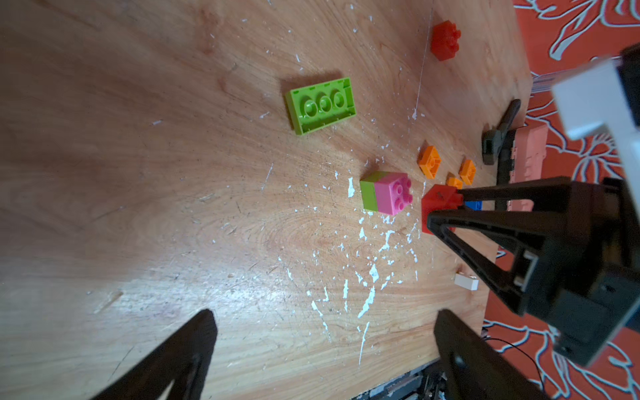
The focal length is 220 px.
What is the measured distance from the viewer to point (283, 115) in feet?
0.584

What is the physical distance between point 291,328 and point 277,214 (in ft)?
0.340

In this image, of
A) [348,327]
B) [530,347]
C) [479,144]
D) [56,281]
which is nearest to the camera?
[56,281]

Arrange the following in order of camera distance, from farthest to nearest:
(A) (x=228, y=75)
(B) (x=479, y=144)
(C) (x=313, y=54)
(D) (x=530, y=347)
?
(D) (x=530, y=347), (B) (x=479, y=144), (C) (x=313, y=54), (A) (x=228, y=75)

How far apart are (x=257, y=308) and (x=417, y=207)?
246mm

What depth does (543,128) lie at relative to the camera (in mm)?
540

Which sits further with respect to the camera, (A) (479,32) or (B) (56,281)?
(A) (479,32)

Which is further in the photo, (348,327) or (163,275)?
(348,327)

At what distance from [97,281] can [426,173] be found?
33.3 centimetres

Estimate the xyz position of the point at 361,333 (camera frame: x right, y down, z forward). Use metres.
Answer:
(0.052, 0.152, 0.279)

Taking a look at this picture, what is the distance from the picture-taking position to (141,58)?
0.122 metres

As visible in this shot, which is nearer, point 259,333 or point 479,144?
point 259,333

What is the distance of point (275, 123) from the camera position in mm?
175

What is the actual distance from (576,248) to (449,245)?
8.2 centimetres

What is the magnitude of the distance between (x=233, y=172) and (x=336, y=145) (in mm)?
99

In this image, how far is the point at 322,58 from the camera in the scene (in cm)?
19.3

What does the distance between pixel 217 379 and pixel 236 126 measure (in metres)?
0.176

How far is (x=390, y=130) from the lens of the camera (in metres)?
0.262

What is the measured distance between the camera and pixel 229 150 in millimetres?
157

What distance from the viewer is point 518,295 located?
152 mm

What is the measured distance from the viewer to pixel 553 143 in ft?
2.137

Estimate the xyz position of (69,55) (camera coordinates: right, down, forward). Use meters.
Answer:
(-0.119, -0.064, 0.107)

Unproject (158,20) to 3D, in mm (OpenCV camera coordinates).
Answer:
(-90, -93, 124)
